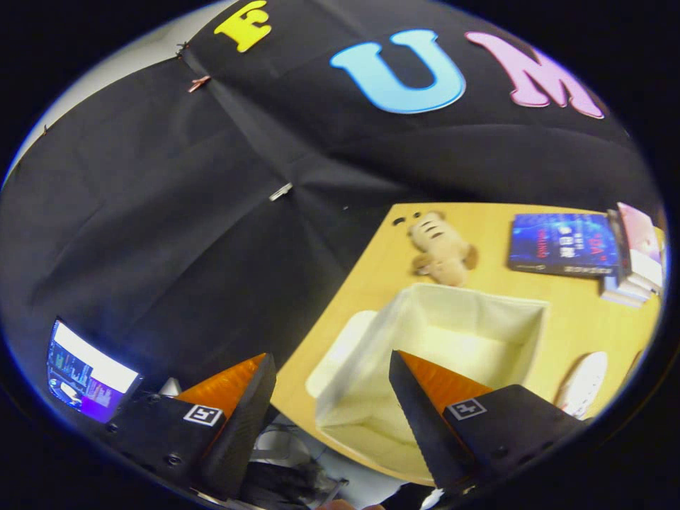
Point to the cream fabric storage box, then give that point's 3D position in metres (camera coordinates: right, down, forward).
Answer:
(511, 319), at (0.238, 0.098, 0.246)

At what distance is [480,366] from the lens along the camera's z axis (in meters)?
0.305

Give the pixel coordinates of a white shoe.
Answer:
[584, 384]

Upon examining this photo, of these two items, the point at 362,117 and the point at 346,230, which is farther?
the point at 346,230

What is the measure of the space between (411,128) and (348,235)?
2.107 feet

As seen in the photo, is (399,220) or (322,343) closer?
(322,343)

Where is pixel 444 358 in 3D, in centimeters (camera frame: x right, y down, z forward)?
(19.5, 21.5, 35.8)

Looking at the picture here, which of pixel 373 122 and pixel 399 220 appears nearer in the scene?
pixel 373 122

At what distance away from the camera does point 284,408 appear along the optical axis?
1.442 ft

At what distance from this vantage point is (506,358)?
0.284m

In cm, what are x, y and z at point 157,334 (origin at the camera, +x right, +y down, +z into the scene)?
(-65.8, 32.3, 59.9)

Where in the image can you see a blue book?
(562,244)

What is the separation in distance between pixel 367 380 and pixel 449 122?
0.702m

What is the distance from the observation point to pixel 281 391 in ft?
1.597

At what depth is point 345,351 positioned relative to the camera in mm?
493

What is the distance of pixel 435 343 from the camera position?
0.390 metres

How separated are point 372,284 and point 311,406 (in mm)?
394

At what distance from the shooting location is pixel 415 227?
0.616 m

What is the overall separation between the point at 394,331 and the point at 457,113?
0.624 meters

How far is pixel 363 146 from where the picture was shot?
2.364 feet

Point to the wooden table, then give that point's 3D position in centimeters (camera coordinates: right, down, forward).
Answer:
(369, 269), at (8.6, 4.8, 67.4)

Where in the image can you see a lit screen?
[86, 372]

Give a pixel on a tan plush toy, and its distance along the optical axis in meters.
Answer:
(442, 249), 0.479 meters
